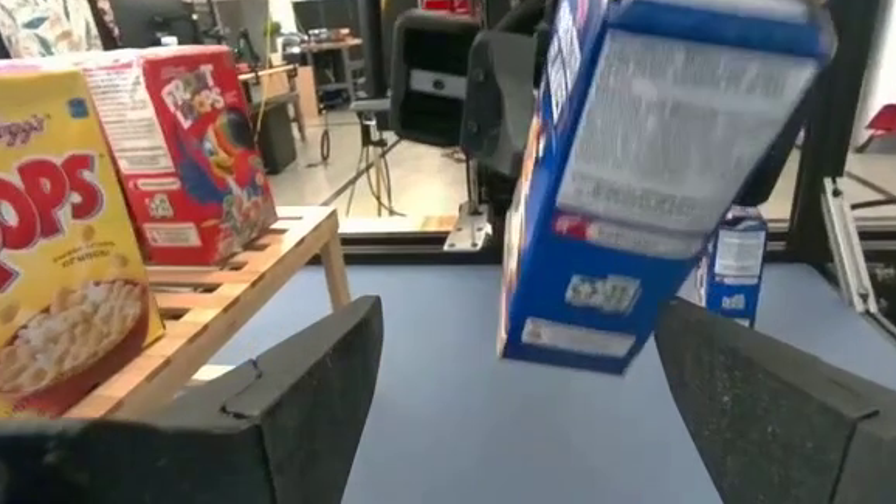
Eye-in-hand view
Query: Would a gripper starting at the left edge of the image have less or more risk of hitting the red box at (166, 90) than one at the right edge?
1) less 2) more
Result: 2
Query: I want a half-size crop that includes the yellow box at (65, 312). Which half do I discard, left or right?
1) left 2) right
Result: 2
